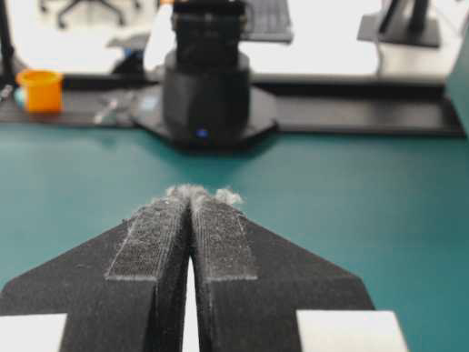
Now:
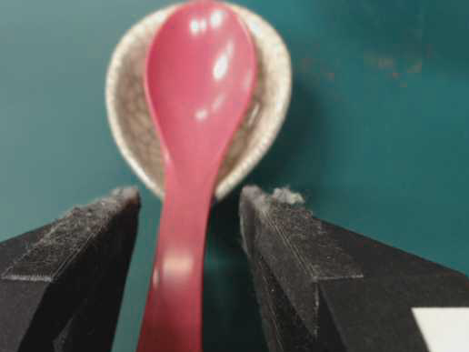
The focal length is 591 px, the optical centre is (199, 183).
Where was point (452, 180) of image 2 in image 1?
out of view
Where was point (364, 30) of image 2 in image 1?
out of view
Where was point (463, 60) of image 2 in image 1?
out of view
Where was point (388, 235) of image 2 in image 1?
out of view
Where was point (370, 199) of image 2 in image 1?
out of view
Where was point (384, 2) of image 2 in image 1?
out of view
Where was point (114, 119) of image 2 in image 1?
out of view
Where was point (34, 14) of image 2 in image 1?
out of view
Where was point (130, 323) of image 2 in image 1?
out of view
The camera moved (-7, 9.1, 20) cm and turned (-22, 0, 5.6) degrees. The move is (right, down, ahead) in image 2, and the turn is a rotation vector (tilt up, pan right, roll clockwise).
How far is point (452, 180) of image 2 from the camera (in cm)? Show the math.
Match in image 1: out of view, so can't triangulate
Depth by eye ≈ 20.7 cm
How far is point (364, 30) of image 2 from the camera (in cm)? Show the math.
Match in image 1: out of view, so can't triangulate
Depth by eye ≈ 25.5 cm
